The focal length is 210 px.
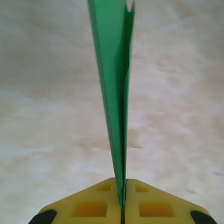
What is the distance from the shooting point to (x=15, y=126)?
213mm

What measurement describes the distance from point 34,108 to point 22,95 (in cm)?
1.8

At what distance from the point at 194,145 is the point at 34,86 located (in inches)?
8.80

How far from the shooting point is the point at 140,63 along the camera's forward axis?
0.851 ft

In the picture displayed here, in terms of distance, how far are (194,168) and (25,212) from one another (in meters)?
0.22

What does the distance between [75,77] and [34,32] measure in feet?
0.20

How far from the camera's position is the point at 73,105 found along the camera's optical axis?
23.3 centimetres

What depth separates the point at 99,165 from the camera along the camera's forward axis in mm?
242

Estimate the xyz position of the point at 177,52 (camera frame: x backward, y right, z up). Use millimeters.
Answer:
(-279, 90, 82)

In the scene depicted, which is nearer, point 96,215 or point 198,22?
point 96,215

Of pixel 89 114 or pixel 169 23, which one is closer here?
pixel 89 114

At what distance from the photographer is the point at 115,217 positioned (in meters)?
0.06

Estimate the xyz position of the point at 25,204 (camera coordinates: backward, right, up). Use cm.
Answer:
(-21.6, -9.0, -9.6)

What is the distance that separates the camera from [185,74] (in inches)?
11.16

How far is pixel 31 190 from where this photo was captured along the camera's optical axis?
218 millimetres

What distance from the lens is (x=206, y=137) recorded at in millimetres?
295

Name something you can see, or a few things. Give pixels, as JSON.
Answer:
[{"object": "paper plane", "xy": [112, 65]}]

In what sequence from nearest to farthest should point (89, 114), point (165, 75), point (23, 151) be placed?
point (23, 151)
point (89, 114)
point (165, 75)
